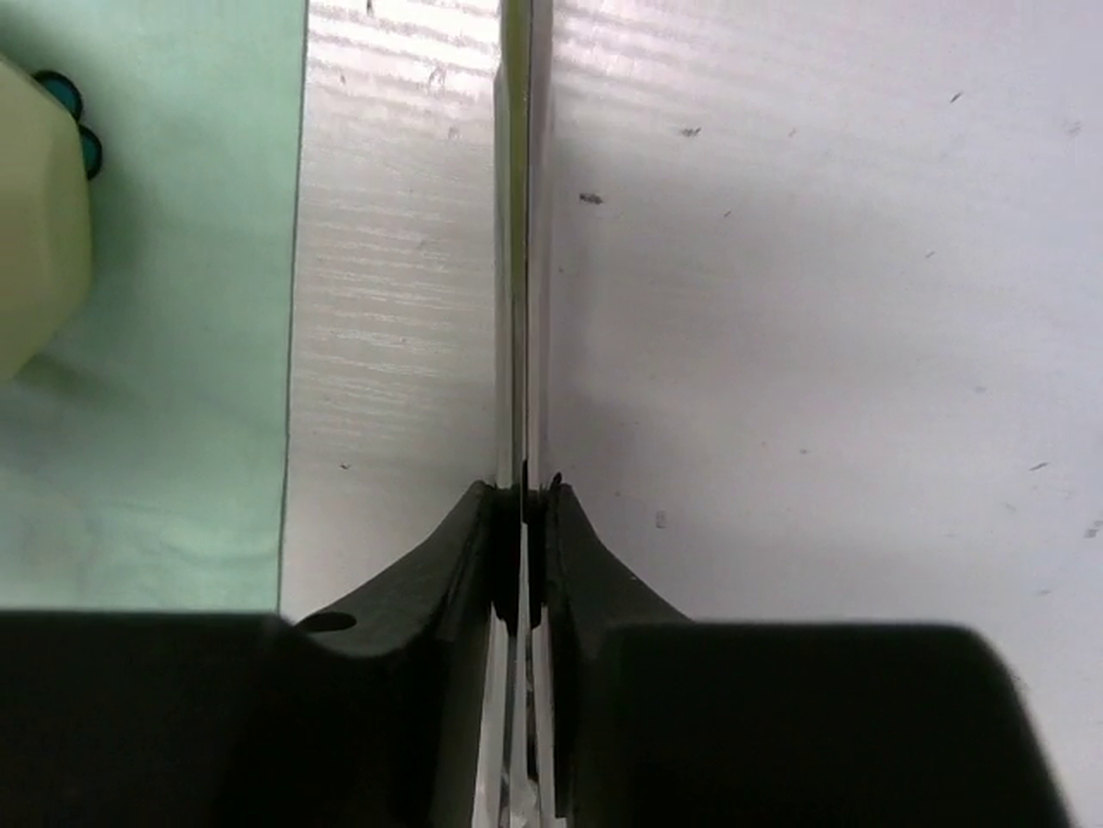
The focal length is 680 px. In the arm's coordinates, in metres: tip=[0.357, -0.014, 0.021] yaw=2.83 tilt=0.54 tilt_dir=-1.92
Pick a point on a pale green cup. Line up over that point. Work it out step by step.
Pale green cup: at (26, 207)
Going straight down, the gripper lands at: (523, 499)
Gap right in the image ~ -0.077 m
Gap up in the image ~ 0.061 m
Image right, in the arm's axes = (cos(yaw), sin(yaw)) = (cos(2.83), sin(2.83)) = (-0.952, 0.307)
Image up, in the arm's axes = (-sin(yaw), cos(yaw)) = (-0.307, -0.952)
Move = gap right * image right + gap up * image up = -0.077 * (-0.952, 0.307) + 0.061 * (-0.307, -0.952) = (0.055, -0.082) m
New position = tip + move = (0.357, -0.014) + (0.055, -0.082) = (0.412, -0.096) m
Length of the move = sqrt(0.055**2 + (-0.082)**2) = 0.099 m
Lined up before the move (within 0.02 m)? 0.099 >= 0.02, so no
